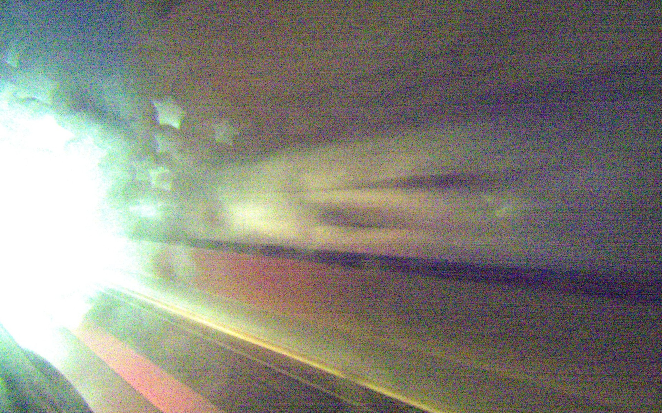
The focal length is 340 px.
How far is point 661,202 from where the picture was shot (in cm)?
228

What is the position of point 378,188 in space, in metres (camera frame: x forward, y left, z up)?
(3.68, -0.57, 0.18)

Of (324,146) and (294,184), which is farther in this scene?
(294,184)

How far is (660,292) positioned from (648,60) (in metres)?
1.50

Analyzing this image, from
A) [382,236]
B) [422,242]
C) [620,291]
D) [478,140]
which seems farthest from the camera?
[382,236]

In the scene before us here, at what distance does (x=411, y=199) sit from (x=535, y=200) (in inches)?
42.2

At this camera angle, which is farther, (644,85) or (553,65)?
(553,65)

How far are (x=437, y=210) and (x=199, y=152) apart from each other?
36.1 m

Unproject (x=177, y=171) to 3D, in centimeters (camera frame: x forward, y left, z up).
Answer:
(656, 282, 62)

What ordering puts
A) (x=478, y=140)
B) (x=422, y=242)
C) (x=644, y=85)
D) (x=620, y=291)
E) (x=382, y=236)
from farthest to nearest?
(x=382, y=236) > (x=422, y=242) > (x=478, y=140) > (x=644, y=85) > (x=620, y=291)

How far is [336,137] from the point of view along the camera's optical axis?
4.02 meters

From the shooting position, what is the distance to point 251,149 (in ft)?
16.8

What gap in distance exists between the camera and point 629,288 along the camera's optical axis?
83.2 inches

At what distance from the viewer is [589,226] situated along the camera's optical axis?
2.53 m

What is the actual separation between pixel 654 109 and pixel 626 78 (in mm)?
271

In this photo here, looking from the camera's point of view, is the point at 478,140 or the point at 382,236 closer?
the point at 478,140

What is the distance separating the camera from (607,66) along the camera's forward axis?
95.5 inches

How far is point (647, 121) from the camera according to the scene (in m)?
2.30

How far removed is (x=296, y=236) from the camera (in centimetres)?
454

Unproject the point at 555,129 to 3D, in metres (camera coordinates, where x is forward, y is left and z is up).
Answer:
(2.64, -1.76, 0.56)

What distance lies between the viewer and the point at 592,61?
247 centimetres

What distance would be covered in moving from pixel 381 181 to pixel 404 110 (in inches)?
28.8

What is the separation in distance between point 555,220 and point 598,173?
1.42 feet
